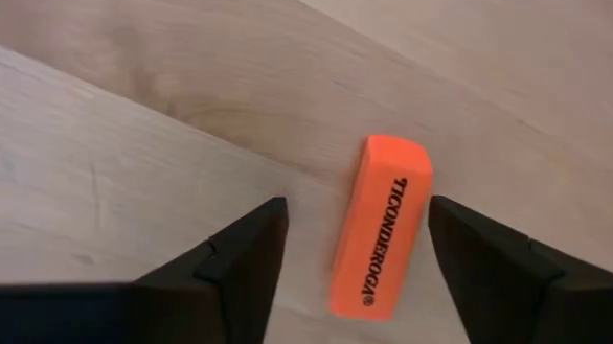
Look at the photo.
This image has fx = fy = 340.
What's the planar correction from the current tool axis to the orange eraser at pixel [382, 227]? Answer in millimetres.
Answer: right: 6, down: 1
